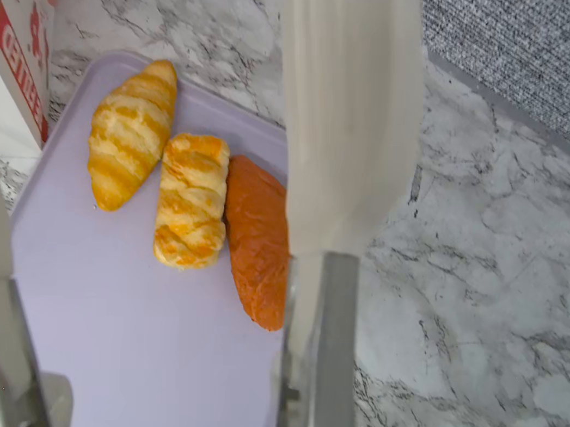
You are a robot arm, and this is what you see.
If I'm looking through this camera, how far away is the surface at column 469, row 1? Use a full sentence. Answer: The surface at column 469, row 1 is at a depth of 47.6cm.
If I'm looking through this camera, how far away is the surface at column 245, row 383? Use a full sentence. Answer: The surface at column 245, row 383 is at a depth of 31.9cm.
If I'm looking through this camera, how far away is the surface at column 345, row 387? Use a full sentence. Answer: The surface at column 345, row 387 is at a depth of 7.1cm.
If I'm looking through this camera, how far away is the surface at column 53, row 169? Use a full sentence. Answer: The surface at column 53, row 169 is at a depth of 28.2cm.
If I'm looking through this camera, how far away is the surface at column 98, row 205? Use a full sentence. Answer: The surface at column 98, row 205 is at a depth of 28.0cm.
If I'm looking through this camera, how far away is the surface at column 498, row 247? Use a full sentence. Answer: The surface at column 498, row 247 is at a depth of 47.7cm.
